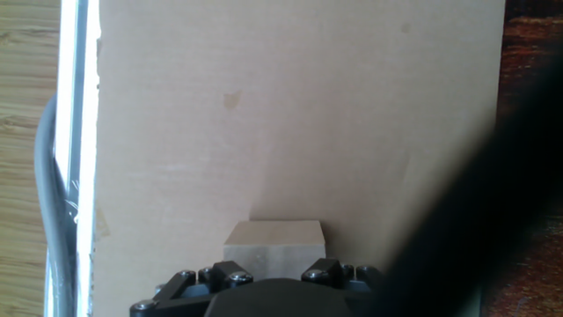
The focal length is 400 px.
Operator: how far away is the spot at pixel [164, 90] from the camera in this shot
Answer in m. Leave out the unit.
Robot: 0.299
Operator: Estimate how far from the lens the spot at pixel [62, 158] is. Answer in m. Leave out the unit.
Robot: 0.313
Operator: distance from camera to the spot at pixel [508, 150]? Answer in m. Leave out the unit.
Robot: 0.279
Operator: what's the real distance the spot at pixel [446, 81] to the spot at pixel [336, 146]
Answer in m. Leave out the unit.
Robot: 0.088
